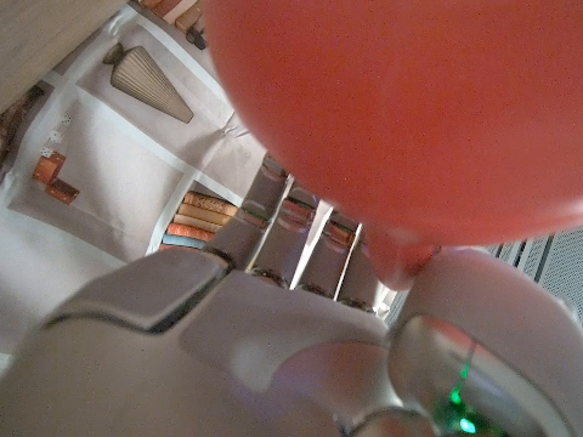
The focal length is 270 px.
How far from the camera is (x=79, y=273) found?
1.628 ft

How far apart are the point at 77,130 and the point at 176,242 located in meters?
0.212

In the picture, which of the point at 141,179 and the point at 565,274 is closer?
the point at 141,179

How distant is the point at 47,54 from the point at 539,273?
5.576 ft

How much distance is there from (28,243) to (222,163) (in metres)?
0.304

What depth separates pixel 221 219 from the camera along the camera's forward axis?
1.831ft

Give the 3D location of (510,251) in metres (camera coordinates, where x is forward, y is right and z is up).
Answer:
(1.239, 1.141, -0.160)

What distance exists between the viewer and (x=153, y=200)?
0.531 metres

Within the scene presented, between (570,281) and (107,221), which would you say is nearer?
(107,221)

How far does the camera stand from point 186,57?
0.523m

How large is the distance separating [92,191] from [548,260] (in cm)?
166.7

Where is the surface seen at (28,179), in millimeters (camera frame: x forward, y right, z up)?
(466, -377, 52)

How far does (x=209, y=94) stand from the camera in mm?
550

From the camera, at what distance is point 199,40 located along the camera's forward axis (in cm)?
52.7

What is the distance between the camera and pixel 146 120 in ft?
1.687

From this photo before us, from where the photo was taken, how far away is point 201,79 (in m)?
0.539

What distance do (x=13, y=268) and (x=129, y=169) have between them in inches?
7.93

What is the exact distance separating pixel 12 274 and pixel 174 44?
1.351 ft

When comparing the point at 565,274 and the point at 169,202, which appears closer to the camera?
the point at 169,202

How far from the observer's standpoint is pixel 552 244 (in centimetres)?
112.9

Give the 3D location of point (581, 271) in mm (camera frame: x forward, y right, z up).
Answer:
(990, 1267, -213)
